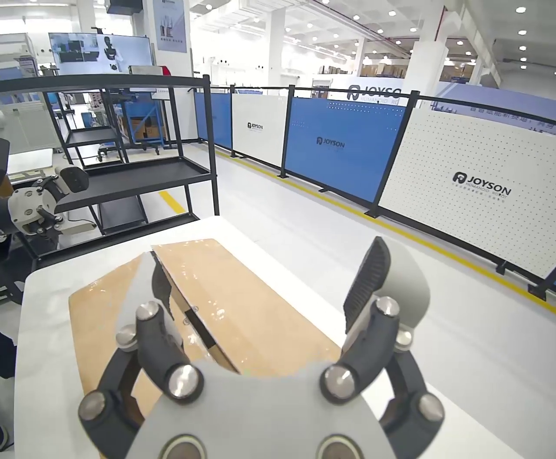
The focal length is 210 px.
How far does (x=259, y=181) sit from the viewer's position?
9.291 ft

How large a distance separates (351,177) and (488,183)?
1144mm

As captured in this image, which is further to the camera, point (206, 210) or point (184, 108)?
point (184, 108)

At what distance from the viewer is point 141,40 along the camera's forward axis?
3.144 m

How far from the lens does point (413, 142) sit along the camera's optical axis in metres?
1.771

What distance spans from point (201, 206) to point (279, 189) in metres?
0.987

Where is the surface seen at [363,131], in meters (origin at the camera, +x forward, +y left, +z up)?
(2.064, -0.971, 1.001)

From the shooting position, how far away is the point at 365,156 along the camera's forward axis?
2.122 m

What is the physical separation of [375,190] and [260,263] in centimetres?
198.7

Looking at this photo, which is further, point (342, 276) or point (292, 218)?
point (292, 218)

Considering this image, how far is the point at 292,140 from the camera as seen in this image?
2.803 metres

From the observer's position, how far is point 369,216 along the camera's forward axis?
7.174 feet

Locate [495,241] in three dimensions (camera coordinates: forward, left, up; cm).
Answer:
(152.7, -179.8, -7.4)

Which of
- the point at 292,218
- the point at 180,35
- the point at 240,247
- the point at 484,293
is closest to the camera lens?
the point at 240,247

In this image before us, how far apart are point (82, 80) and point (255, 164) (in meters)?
3.014

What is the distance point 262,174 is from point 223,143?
5.087ft

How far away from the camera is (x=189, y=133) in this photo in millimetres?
4338

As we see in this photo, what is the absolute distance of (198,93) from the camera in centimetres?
401.7

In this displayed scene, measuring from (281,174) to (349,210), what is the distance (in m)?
1.174

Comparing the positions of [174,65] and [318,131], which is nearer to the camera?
[318,131]

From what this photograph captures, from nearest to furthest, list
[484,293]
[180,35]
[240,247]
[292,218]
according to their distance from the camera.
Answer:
[240,247] < [484,293] < [292,218] < [180,35]

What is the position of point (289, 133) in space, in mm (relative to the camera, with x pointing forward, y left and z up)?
(2805, -291, 1303)

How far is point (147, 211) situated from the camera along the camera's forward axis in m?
2.047
